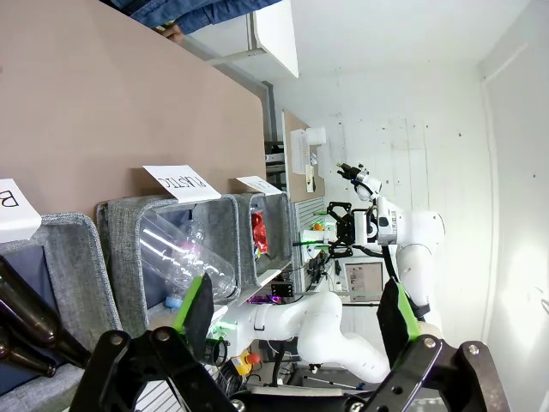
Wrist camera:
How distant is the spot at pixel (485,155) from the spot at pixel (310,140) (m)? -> 1.72 m.
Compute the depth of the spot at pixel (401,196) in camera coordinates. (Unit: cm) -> 239 cm.
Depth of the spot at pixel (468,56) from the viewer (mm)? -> 1894 mm.
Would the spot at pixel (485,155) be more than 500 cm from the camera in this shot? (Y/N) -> N.
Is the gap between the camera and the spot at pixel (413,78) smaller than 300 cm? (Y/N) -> Y.
